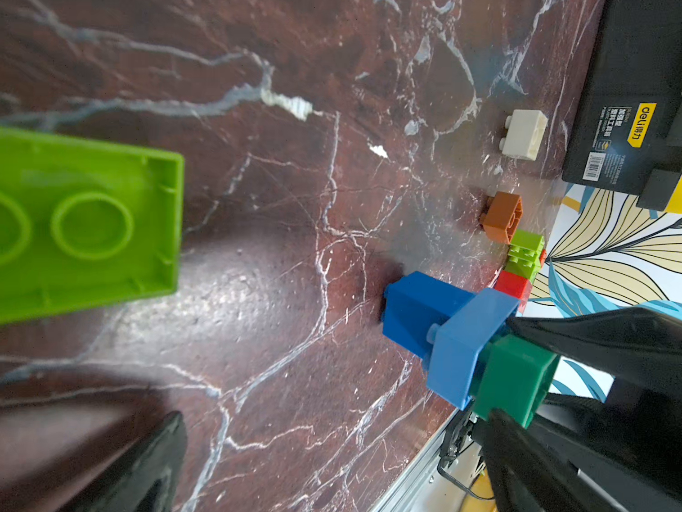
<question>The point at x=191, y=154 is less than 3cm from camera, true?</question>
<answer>no</answer>
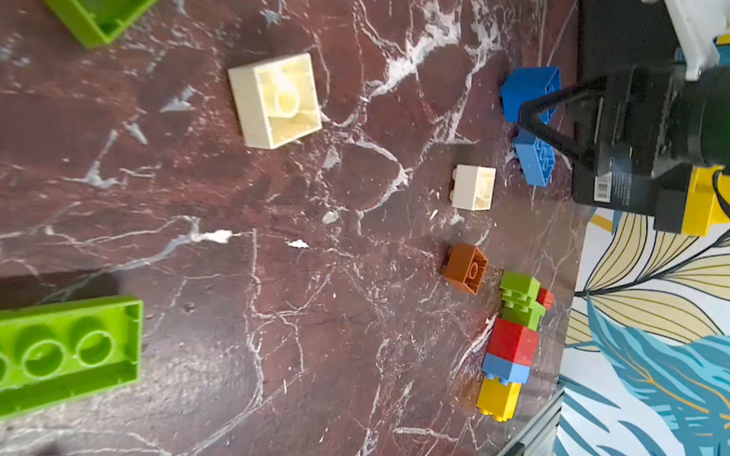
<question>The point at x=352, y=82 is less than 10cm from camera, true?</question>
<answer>no</answer>
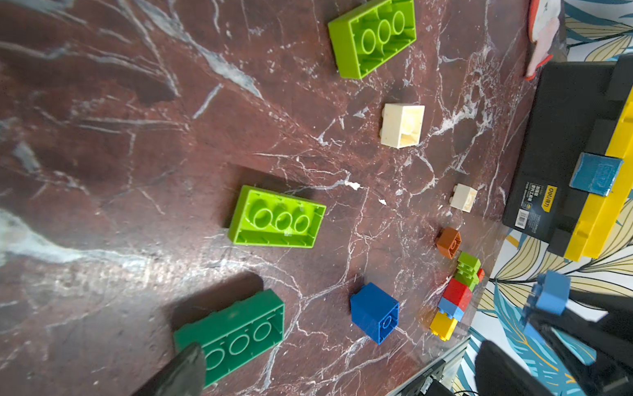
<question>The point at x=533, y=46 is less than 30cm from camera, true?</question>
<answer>no</answer>
